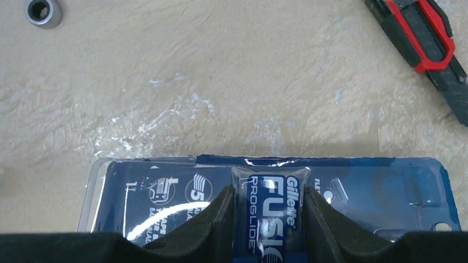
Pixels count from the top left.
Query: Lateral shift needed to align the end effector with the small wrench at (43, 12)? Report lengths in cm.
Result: 16.4 to the left
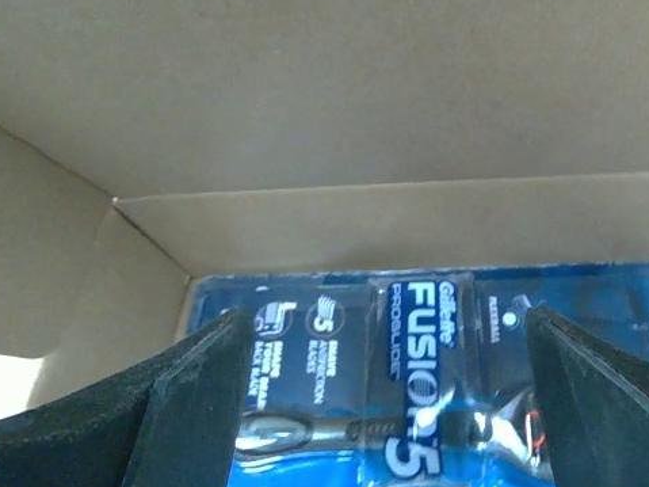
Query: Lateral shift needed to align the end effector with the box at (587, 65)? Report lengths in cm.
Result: 4.6 to the right
